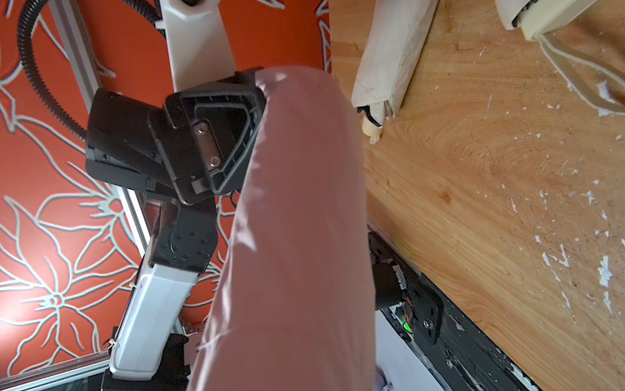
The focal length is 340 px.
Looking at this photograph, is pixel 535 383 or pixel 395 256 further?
pixel 395 256

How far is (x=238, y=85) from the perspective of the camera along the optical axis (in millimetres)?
203

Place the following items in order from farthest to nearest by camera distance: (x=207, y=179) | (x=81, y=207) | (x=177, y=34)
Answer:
(x=81, y=207) → (x=207, y=179) → (x=177, y=34)

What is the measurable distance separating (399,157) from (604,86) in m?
0.258

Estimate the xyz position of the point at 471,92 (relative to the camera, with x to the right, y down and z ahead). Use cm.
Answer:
(14.6, -8.7, 32.7)

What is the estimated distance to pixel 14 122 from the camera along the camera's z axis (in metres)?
0.564

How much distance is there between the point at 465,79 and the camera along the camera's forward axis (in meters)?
0.332

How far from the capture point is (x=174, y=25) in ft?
0.706

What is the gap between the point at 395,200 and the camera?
19.83 inches

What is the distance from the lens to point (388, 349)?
0.613 m

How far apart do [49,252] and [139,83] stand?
36.6 centimetres

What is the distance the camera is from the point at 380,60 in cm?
38.3

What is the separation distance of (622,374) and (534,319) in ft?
0.221

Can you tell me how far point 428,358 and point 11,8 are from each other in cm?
79.2

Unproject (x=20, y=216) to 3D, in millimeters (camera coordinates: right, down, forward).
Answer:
(-548, 37, 609)

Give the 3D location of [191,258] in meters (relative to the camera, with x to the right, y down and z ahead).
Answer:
(-0.132, 0.064, 0.356)

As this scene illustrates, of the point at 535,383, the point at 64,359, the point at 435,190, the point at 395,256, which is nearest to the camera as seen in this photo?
the point at 535,383

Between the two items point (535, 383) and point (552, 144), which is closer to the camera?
point (552, 144)

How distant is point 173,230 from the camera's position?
0.340 meters

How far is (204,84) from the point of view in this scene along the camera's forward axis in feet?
0.730

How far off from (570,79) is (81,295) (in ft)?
2.795

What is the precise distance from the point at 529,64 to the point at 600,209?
0.110 metres

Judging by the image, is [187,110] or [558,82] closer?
[187,110]
